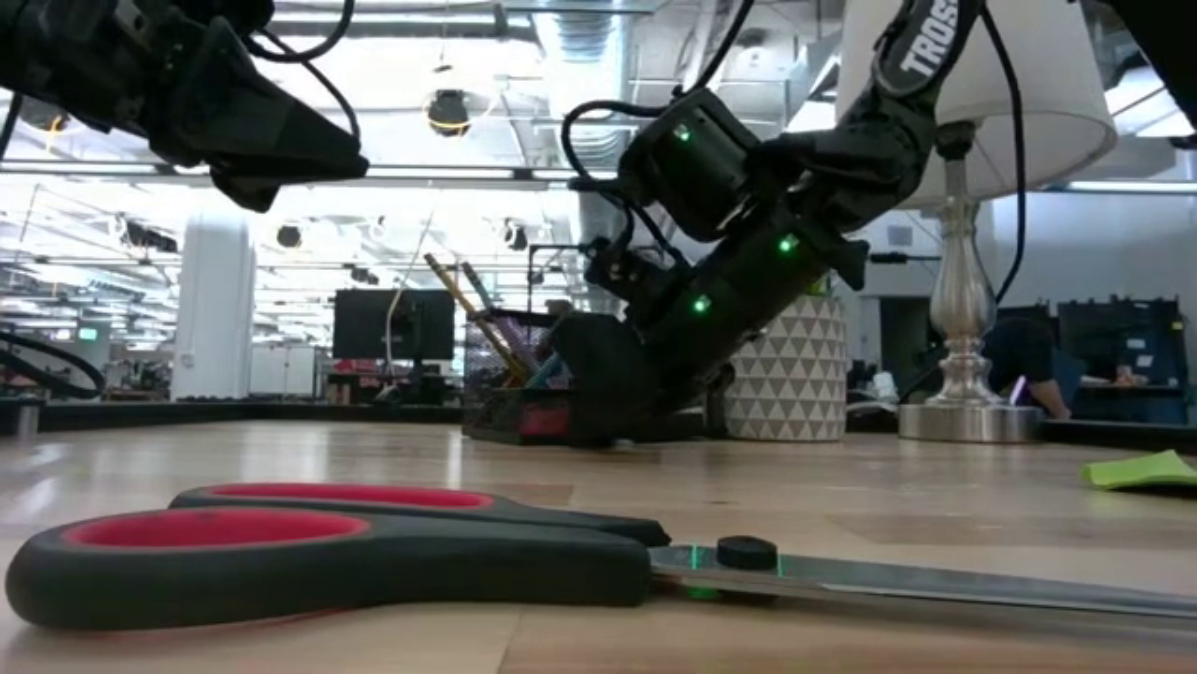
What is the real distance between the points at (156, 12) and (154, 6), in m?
0.003
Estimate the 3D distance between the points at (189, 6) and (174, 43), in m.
0.050
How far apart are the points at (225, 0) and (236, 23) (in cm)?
1.7
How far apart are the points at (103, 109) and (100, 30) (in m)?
0.091
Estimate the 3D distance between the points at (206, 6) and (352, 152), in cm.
10.8
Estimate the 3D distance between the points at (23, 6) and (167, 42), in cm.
8.1
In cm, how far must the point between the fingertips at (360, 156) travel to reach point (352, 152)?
1.5
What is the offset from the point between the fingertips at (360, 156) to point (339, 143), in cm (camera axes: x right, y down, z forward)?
-0.4, -0.2, -1.7
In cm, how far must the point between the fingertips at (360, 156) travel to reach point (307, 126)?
3.0
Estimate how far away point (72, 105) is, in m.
0.305
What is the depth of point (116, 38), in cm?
26.0
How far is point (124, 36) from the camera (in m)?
0.259
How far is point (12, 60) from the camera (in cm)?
29.0
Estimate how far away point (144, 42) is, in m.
0.261
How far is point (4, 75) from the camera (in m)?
0.297
